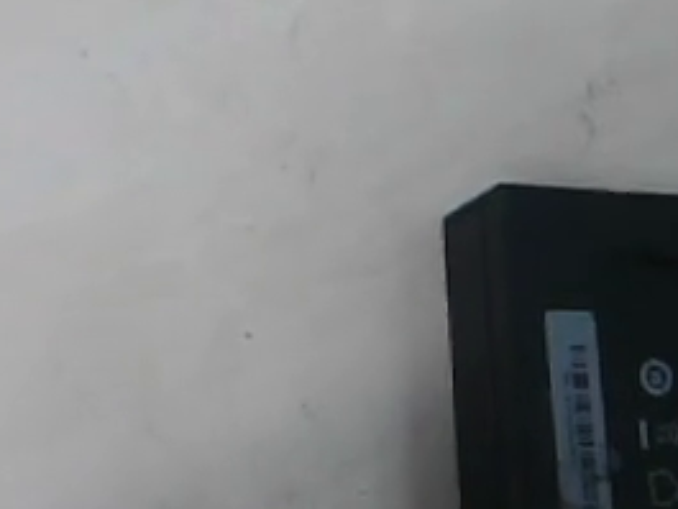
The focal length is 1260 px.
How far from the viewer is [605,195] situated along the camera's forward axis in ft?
0.70

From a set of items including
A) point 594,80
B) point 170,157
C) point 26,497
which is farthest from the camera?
point 594,80

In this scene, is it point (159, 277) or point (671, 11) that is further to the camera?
point (671, 11)

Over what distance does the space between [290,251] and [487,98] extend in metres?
0.05

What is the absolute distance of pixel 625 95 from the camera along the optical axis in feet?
0.82

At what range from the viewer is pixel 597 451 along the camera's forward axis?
201 millimetres

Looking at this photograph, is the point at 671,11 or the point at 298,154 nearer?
the point at 298,154

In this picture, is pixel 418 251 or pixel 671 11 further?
pixel 671 11

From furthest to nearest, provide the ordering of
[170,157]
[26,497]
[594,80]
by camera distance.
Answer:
[594,80]
[170,157]
[26,497]

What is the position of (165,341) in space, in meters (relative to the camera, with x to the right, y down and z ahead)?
(-0.029, 0.014, 0.206)

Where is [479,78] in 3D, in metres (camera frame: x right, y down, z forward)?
(0.026, -0.033, 0.240)

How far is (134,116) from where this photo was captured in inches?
8.39

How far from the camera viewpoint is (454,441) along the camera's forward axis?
0.22 m

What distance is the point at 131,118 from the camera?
0.21 metres

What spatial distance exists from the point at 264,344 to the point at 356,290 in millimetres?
20

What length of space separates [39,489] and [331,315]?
0.188ft

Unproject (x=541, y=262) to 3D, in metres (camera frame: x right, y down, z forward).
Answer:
(0.033, 0.001, 0.206)

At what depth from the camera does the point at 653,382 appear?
0.680 feet

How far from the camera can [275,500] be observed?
0.21 m

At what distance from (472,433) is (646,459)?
0.03 meters

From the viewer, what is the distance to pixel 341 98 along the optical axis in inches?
8.98

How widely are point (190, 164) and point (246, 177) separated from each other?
1.0cm
